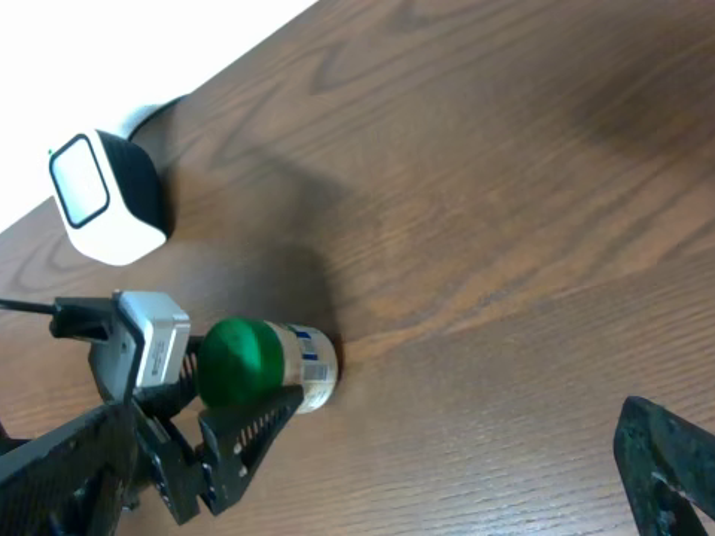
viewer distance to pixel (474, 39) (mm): 374
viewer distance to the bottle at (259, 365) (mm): 298
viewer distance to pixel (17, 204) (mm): 697
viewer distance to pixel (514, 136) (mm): 342
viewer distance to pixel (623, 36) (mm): 315
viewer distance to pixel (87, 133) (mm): 488
